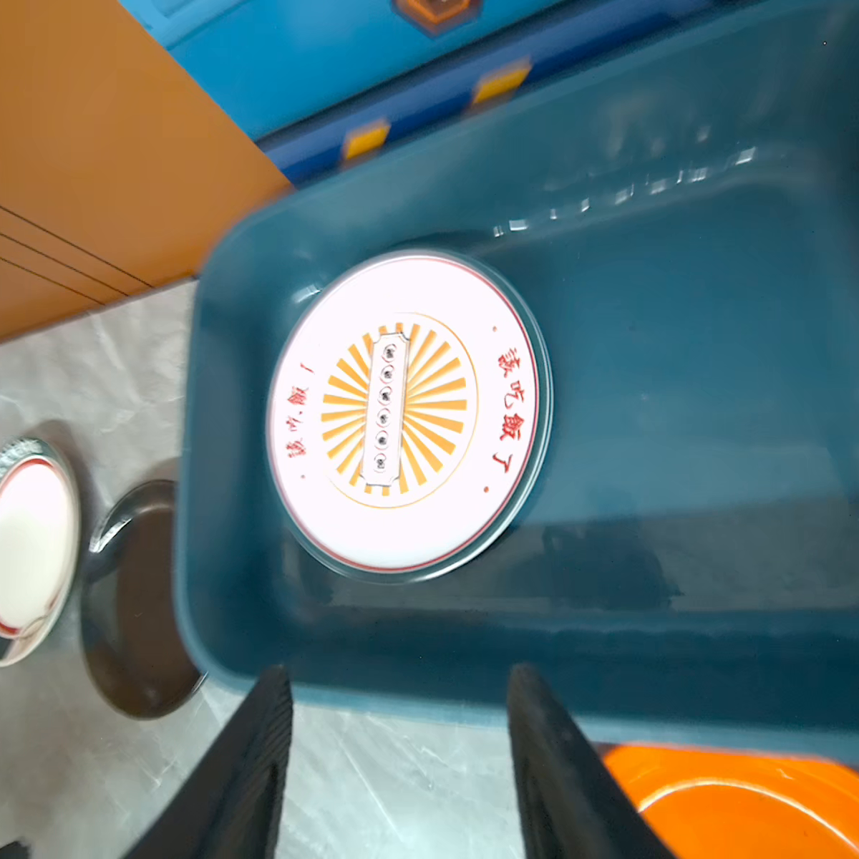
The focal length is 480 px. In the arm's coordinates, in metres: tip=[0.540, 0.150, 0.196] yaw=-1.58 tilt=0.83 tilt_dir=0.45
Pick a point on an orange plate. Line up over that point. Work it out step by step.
Orange plate: at (736, 807)
Going straight down, the gripper lands at: (541, 604)
Gap right in the image ~ 0.072 m
Gap up in the image ~ -0.072 m
Image right, in the arm's axes = (cos(yaw), sin(yaw)) = (cos(-1.58), sin(-1.58)) = (-0.009, -1.000)
Image up, in the arm's axes = (-sin(yaw), cos(yaw)) = (1.000, -0.009)
Move = gap right * image right + gap up * image up = 0.072 * (-0.009, -1.000) + (-0.072) * (1.000, -0.009) = (-0.073, -0.071) m
Target = tip + move = (0.540, 0.150) + (-0.073, -0.071) = (0.467, 0.079) m
Distance to move = sqrt((-0.073)**2 + (-0.071)**2) = 0.102 m
Lined up to begin with (within 0.02 m)? 0.102 >= 0.02, so no
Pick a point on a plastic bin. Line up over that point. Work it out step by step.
Plastic bin: at (798, 552)
Going straight down, the gripper lands at: (541, 604)
Gap right in the image ~ 0.107 m
Gap up in the image ~ 0.022 m
Image right, in the arm's axes = (cos(yaw), sin(yaw)) = (cos(-1.58), sin(-1.58)) = (-0.009, -1.000)
Image up, in the arm's axes = (-sin(yaw), cos(yaw)) = (1.000, -0.009)
Move = gap right * image right + gap up * image up = 0.107 * (-0.009, -1.000) + 0.022 * (1.000, -0.009) = (0.021, -0.107) m
Target = tip + move = (0.540, 0.150) + (0.021, -0.107) = (0.561, 0.043) m
Distance to move = sqrt(0.021**2 + (-0.107)**2) = 0.109 m
Lined up to begin with (within 0.02 m)? 0.109 >= 0.02, so no
